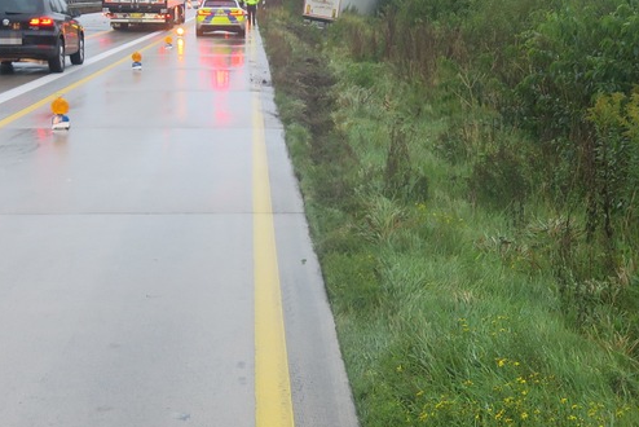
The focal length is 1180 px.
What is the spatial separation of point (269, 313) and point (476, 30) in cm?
1160

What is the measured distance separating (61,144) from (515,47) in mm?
5680

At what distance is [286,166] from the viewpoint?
42.6 ft

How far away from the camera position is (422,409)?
504 cm

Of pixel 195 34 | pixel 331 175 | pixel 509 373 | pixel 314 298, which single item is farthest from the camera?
pixel 195 34

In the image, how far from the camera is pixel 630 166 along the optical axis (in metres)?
7.72

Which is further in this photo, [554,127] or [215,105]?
[215,105]

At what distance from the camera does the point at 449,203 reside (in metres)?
10.1

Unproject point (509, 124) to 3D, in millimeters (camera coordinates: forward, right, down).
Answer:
(13317, 2142, -1001)

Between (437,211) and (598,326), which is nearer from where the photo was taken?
(598,326)

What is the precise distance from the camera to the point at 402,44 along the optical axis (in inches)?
943

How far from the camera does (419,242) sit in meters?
8.47

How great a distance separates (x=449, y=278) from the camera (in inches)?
290

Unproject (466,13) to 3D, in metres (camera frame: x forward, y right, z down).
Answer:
(22.40, 2.79, -3.79)

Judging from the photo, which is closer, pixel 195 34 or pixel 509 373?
pixel 509 373

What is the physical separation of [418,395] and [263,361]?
3.69ft

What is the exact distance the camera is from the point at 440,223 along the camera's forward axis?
8.92 metres

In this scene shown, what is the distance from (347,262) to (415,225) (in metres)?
1.06

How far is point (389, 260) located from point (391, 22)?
832 inches

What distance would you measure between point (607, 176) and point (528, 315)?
6.67 feet

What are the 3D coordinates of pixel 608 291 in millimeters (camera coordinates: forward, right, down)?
(6825, 1679, 454)

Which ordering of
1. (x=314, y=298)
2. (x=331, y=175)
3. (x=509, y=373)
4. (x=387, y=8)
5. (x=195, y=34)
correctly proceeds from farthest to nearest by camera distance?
(x=195, y=34), (x=387, y=8), (x=331, y=175), (x=314, y=298), (x=509, y=373)

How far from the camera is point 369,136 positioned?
47.7 feet
